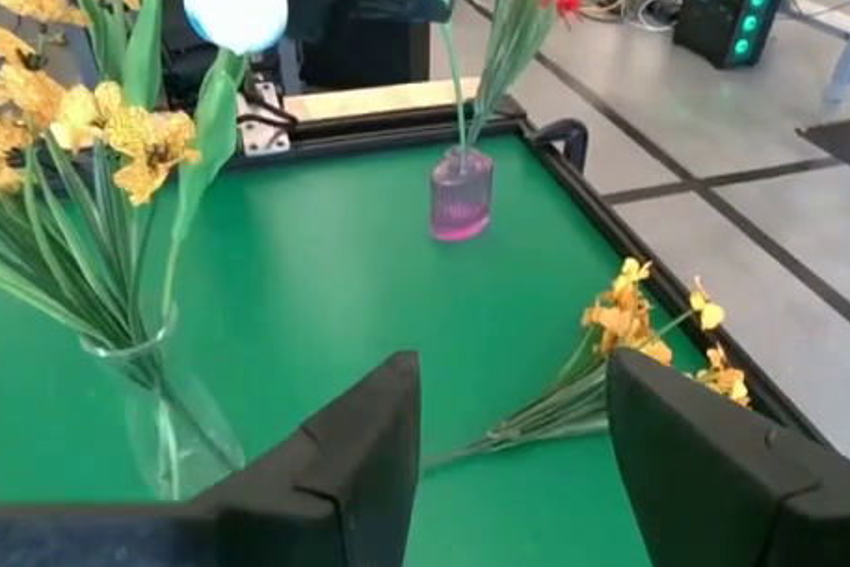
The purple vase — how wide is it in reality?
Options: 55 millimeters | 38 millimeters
55 millimeters

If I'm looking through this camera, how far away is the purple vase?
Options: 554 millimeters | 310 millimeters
554 millimeters

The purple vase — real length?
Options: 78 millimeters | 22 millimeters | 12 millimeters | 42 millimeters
78 millimeters

